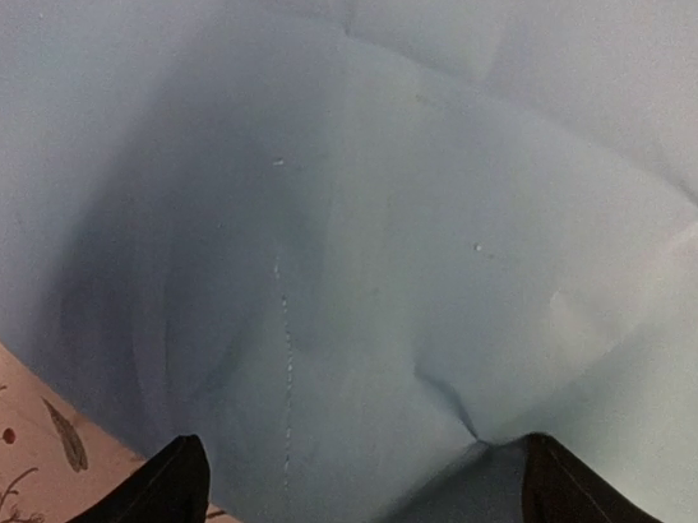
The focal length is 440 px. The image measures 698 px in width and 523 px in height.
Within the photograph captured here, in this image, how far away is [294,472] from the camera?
0.102 metres

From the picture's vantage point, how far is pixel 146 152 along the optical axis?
0.368ft

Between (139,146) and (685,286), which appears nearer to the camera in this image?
(685,286)

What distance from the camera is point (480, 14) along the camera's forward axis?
0.102 meters

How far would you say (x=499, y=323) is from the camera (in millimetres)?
98

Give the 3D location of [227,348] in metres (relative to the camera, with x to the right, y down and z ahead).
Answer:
(-0.031, 0.022, 0.106)

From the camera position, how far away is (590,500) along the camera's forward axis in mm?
62

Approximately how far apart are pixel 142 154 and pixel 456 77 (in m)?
0.089

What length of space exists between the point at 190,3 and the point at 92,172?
0.061 meters

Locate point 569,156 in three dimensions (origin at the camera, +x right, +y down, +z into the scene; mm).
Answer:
(55, -26, 97)

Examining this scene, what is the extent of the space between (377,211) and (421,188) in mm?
12

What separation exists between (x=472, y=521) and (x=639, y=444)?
0.049 metres

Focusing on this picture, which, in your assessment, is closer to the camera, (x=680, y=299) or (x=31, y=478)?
(x=680, y=299)

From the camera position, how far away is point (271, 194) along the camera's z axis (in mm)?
107

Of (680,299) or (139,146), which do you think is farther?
(139,146)

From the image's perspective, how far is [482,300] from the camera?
99 millimetres

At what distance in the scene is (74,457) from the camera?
11.1cm

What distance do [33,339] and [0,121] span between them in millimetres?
84

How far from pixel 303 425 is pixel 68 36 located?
0.500ft

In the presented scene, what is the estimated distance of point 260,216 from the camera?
0.350 ft

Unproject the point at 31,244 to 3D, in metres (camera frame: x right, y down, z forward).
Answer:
(-0.104, -0.005, 0.117)
